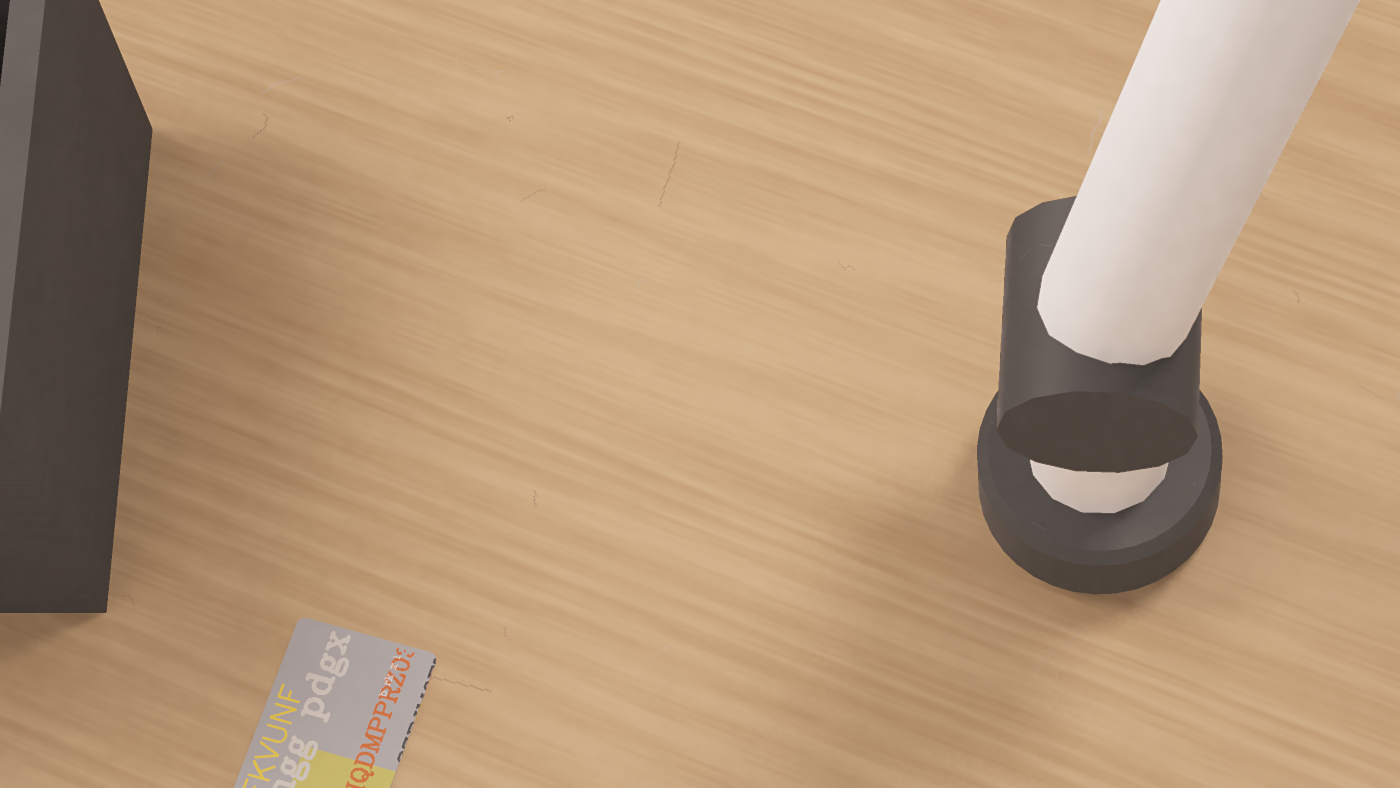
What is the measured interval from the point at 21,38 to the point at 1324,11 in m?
0.496

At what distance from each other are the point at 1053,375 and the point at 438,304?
297 mm

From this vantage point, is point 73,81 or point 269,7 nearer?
point 73,81

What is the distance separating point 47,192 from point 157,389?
0.142m

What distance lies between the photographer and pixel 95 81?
152.8 cm

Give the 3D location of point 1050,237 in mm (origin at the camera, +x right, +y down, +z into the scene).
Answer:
(116, -52, 1400)

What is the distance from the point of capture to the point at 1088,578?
4.908ft

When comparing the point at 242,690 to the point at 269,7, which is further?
the point at 269,7

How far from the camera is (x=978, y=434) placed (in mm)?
1543

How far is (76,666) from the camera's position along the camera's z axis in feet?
5.029

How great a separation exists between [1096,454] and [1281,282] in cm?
17.6

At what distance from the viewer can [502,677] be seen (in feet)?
4.980

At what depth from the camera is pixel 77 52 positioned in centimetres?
150.0

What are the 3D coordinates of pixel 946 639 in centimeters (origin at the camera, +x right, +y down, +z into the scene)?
(8.8, 8.8, 151.0)

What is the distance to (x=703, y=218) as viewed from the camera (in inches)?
62.54

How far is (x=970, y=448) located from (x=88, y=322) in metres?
0.322

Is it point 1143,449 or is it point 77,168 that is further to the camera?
point 77,168

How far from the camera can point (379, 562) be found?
5.054 ft

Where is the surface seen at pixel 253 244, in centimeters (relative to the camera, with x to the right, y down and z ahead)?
(-16.9, -5.7, 159.9)

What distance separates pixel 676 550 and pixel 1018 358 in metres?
0.194

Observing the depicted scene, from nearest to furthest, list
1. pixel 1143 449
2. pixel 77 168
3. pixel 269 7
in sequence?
pixel 1143 449, pixel 77 168, pixel 269 7

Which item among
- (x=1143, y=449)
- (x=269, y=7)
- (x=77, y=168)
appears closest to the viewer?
(x=1143, y=449)

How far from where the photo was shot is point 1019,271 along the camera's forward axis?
140.7 cm
